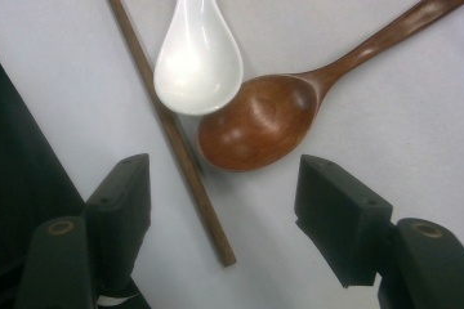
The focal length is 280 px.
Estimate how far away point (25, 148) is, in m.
0.17
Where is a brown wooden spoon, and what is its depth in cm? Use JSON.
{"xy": [249, 134], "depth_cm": 12.5}
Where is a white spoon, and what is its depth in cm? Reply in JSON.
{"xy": [197, 79], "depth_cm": 13.2}
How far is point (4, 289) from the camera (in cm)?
17.7
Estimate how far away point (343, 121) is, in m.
0.15
